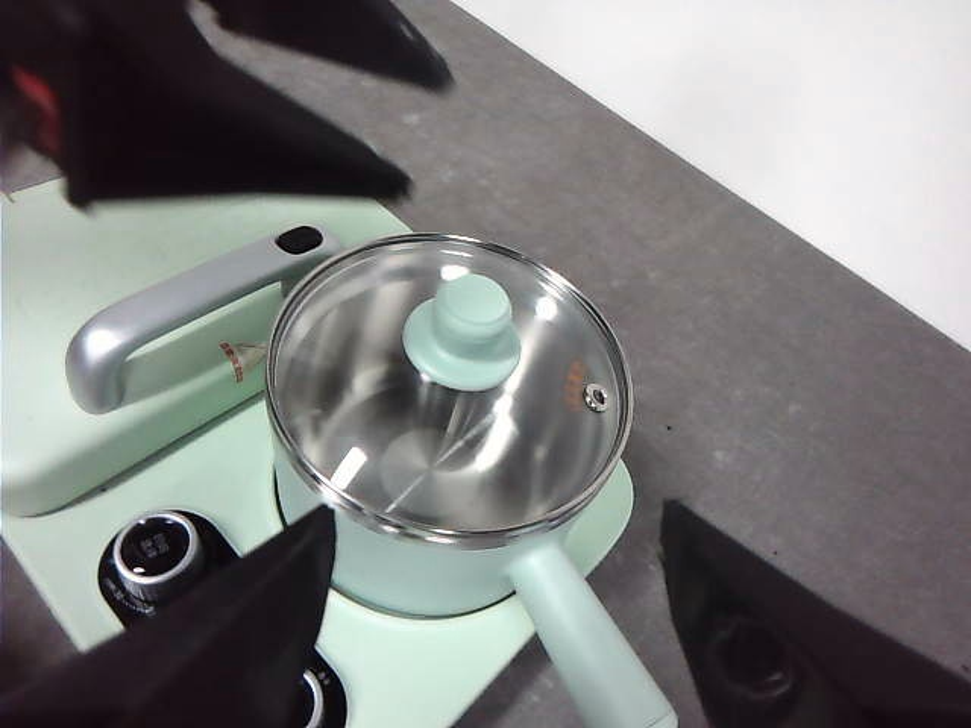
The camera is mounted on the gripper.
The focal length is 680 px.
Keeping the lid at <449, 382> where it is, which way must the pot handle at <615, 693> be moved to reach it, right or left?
Left.
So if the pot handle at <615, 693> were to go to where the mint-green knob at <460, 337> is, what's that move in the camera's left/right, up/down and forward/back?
5.6cm to the left; 12.9cm up; 1.3cm forward.
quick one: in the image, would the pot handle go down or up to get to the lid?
Up.
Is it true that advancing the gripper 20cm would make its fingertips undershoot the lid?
No.
